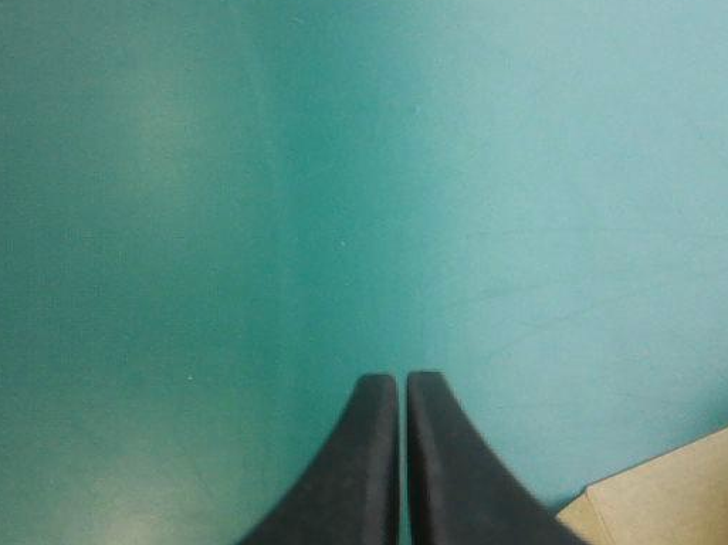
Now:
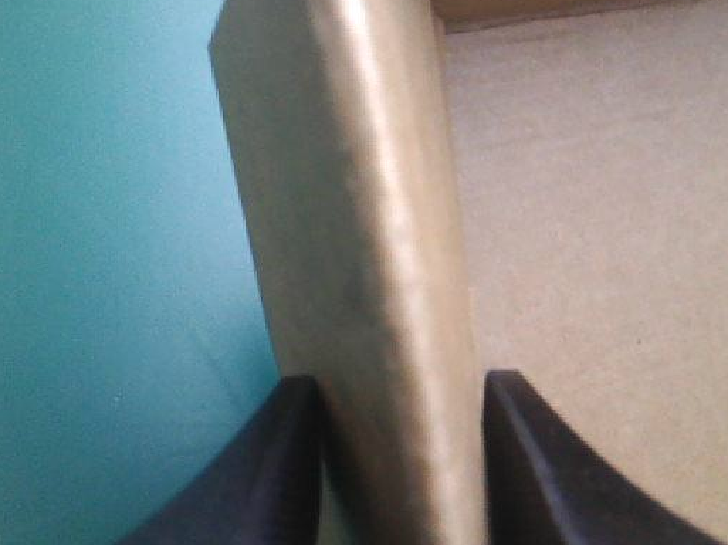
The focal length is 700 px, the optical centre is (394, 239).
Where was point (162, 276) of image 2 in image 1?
[724, 83]
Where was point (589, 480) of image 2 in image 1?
on the gripper
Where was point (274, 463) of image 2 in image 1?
on the gripper
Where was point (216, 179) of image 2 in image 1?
out of view
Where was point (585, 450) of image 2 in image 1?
on the gripper
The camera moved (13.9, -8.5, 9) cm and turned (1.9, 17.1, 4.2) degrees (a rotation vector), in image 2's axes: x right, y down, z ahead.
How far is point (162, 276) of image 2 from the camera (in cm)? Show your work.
Match in image 1: (724, 83)
Lens distortion: small
Without the rotation = (724, 83) rotated by (-1.9, -17.1, -4.2) degrees = (483, 105)
Shift in x = 483 - 162 = 321 px
Pixels from centre = 483 - 394 = 89 px
Depth = (focal length * move right - pixels from centre * move ahead) / shift = (700 * 13.9 - 89 * 9) / 321 = (9730 - 801) / 321 = 8929 / 321 = 27.8 cm
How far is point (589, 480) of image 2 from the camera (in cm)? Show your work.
Match in image 1: it moves with the camera, so can't triangulate
Estimated depth ≈ 8.2 cm
